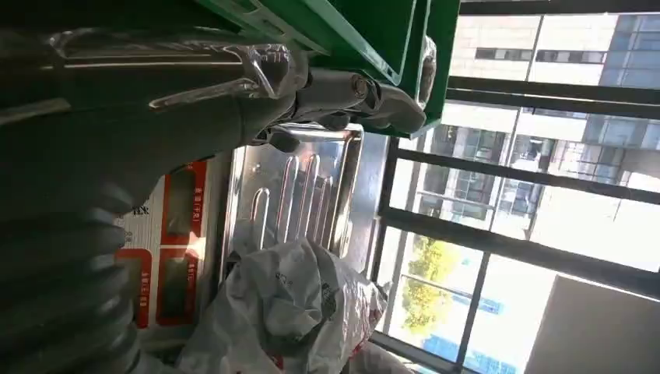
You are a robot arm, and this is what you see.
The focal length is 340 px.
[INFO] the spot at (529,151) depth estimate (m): 2.48
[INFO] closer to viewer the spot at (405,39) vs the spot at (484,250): spot at (405,39)
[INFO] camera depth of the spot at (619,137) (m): 2.19
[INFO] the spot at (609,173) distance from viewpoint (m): 2.21
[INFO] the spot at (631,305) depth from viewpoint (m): 1.90
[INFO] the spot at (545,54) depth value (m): 2.49
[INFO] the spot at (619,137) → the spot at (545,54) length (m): 0.79
